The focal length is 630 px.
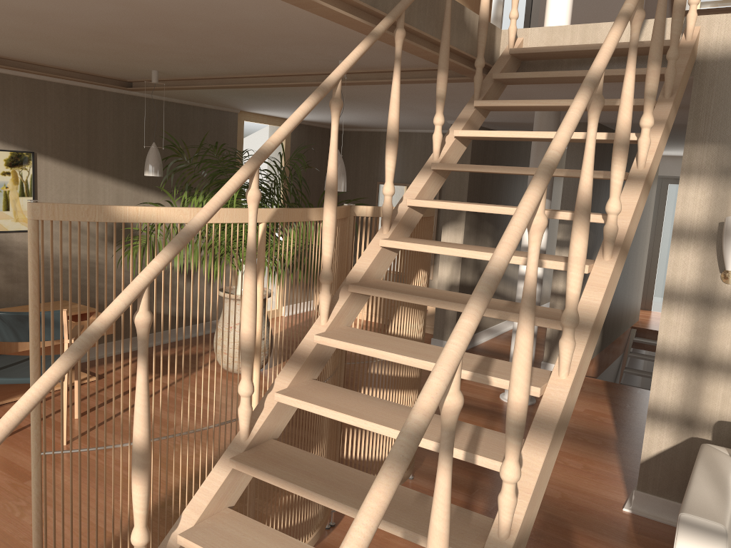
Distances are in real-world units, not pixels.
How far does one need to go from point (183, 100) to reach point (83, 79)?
108 centimetres

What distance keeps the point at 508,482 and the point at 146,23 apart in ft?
9.28

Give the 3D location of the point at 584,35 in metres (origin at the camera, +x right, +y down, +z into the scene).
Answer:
(1.22, -1.33, 3.53)

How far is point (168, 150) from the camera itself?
6118 mm

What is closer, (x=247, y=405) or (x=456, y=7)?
(x=247, y=405)

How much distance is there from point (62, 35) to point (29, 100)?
5.00ft

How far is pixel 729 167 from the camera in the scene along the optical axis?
10.5 ft

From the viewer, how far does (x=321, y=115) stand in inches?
269

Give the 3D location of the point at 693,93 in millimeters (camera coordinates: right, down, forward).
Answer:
(1694, -931, 3268)

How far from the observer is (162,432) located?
4.25 metres

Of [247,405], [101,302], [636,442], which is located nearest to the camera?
[247,405]

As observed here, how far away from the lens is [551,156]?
5.07 ft

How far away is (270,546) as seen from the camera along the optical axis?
1.88 meters

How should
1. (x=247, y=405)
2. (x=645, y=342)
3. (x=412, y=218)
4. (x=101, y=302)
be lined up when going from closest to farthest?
1. (x=247, y=405)
2. (x=412, y=218)
3. (x=101, y=302)
4. (x=645, y=342)

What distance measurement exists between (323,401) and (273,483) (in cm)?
32

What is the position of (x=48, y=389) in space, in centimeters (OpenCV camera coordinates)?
(-76, 28, 151)

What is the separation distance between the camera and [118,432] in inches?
165

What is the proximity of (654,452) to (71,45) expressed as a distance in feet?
14.0

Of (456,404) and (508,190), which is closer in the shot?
(456,404)

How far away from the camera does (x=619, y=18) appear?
1.95m

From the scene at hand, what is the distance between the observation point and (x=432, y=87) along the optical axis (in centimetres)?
424

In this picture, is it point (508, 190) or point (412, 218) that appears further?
point (508, 190)

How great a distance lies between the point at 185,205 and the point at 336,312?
328 cm
